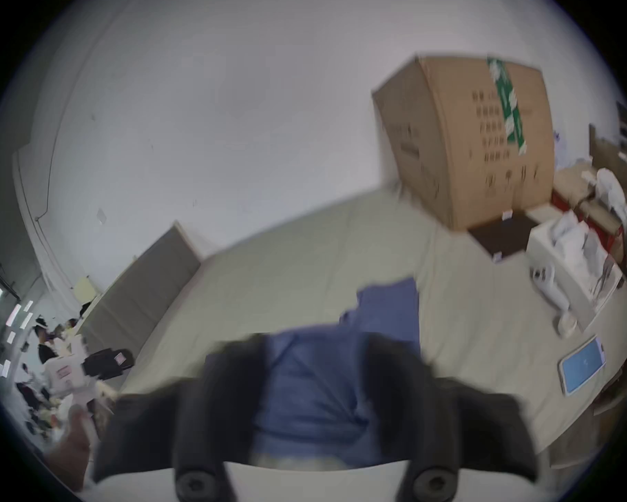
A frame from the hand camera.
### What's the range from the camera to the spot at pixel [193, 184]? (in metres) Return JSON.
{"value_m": 1.113}

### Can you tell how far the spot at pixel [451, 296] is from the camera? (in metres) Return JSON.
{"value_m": 0.360}

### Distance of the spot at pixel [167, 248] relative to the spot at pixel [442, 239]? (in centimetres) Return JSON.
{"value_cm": 152.6}

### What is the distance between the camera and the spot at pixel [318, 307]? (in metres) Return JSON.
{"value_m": 0.529}

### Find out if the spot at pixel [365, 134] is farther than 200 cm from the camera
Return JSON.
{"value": false}

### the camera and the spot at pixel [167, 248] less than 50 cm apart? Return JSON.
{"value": false}

